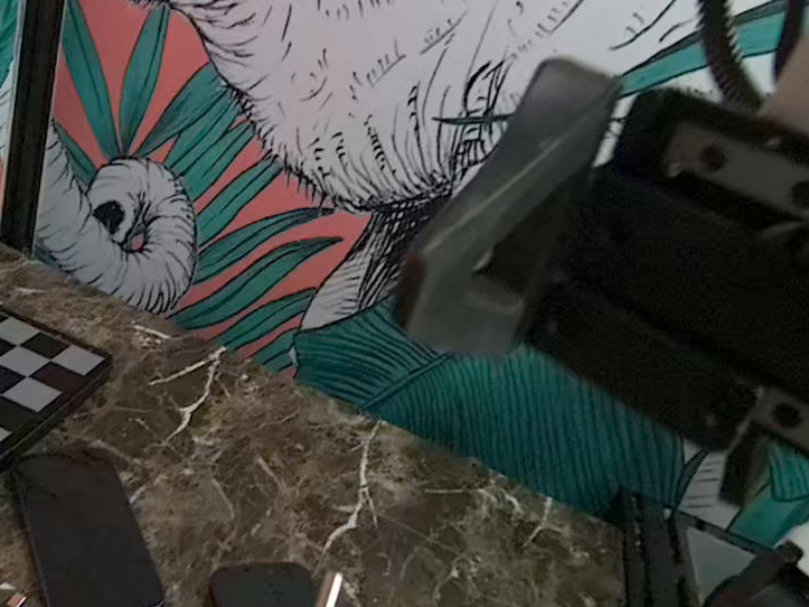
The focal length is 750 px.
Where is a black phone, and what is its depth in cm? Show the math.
Location: (97, 577)
Edge pixels: (33, 554), (136, 520)
Span in the image = √((136 - 33)² + (554 - 520)²) = 108 px
Physical span ≈ 6.9 cm
Depth = focal length · physical span / span in the image = 750 · 6.9 / 108 = 47.9 cm
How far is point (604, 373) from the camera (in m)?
0.186
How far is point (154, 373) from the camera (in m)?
0.709
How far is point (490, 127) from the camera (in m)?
0.700
